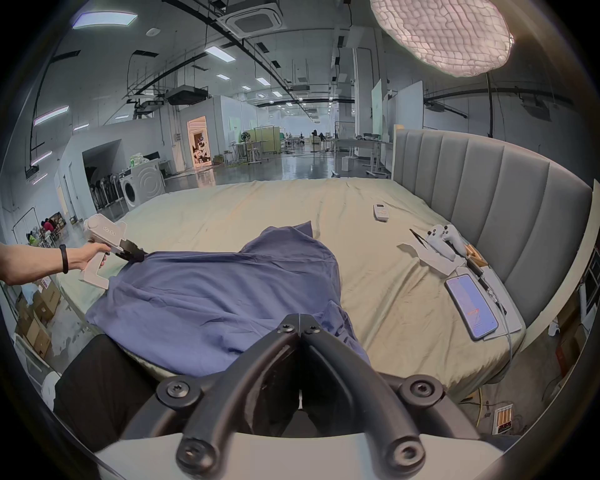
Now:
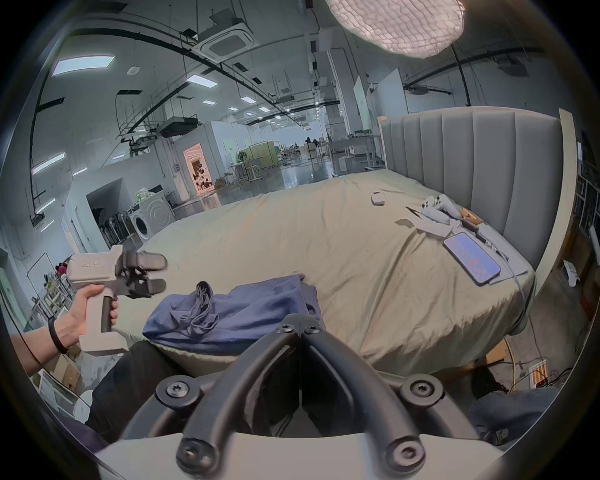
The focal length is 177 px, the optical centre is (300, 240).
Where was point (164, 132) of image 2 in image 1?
[171, 99]
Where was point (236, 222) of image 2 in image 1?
[222, 209]
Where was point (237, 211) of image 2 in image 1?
[226, 195]
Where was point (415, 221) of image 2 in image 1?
[419, 250]
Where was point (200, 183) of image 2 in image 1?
[198, 156]
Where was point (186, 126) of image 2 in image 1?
[195, 97]
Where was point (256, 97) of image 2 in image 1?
[271, 80]
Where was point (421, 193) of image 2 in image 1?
[427, 217]
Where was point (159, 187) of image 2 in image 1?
[156, 154]
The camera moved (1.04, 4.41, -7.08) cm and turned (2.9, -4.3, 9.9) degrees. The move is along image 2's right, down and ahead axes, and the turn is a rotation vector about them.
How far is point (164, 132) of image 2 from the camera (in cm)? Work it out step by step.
In image 1: (171, 99)
Lens distortion: too large to triangulate
Depth ≈ 485.6 cm
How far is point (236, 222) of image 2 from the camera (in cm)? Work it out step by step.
In image 1: (222, 209)
Lens distortion: small
Corrected for the turn = (222, 209) rotated by (-2.9, 4.3, -9.9) degrees = (234, 231)
Parallax in y = 231 − 222 = 9 px, too small to triangulate
Depth ≈ 83.6 cm
